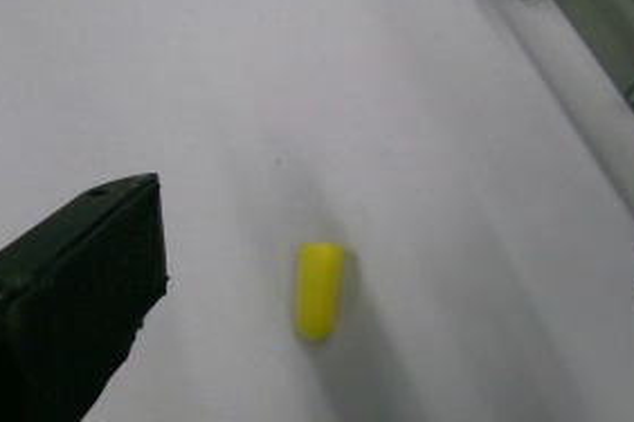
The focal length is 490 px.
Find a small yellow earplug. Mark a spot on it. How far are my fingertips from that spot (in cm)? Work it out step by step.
Where the fingertips would meet: pixel (390, 181), depth ≈ 11.2 cm
Small yellow earplug: pixel (322, 254), depth ≈ 12.7 cm
Forward = object depth − fingertip depth = 12.7 − 11.2 = 1.5 cm
Right of the fingertips ≈ -1.7 cm
Down from the fingertips ≈ 2.0 cm
Straight-line distance = √(forward² + right² + down²) = √(1.5² + (-1.7)² + 2.0²) = 3.0 cm
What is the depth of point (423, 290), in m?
0.134
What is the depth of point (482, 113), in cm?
14.9
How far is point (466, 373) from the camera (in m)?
0.127
